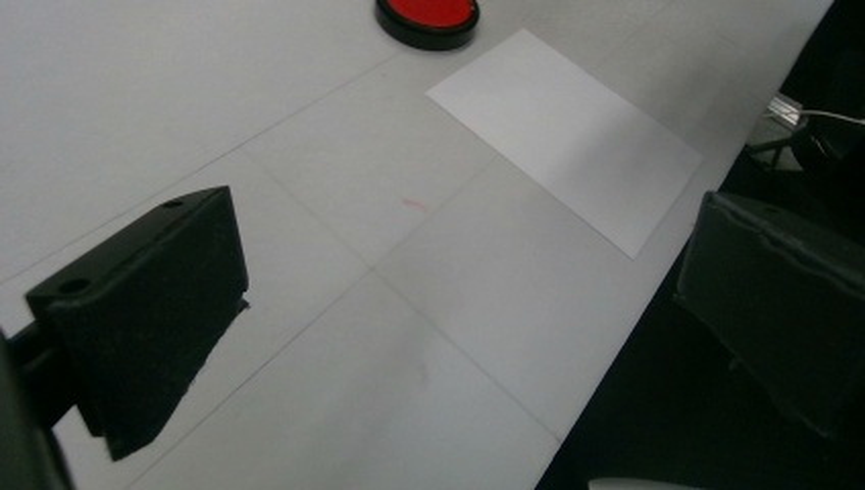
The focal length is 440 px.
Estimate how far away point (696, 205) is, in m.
0.260
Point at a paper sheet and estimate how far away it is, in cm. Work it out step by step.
Pixel: (566, 131)
Opposite edges: (473, 61), (671, 210)
Apparent span = sqrt((671 - 473)**2 + (210 - 61)**2) = 248 px
Real span ~ 15.0 cm
Depth = focal length * real span / apparent span = 440 * 15.0 / 248 = 26.6 cm
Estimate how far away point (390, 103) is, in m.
0.252
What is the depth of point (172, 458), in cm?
15.1
